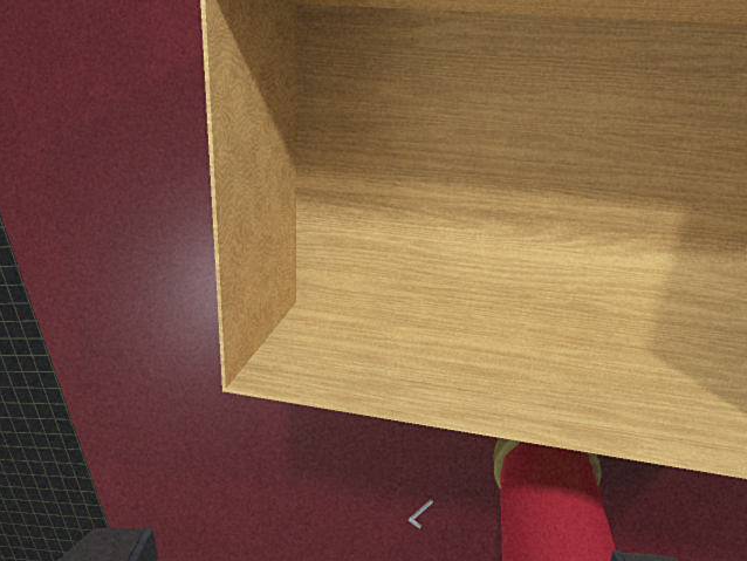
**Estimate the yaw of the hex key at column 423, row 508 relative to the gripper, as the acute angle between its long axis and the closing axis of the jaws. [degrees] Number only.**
55

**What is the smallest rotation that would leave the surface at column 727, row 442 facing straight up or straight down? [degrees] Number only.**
90

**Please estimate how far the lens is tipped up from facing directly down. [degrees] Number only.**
24

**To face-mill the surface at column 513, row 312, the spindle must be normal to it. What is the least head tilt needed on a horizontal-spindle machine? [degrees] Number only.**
90

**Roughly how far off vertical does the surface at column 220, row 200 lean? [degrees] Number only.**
2

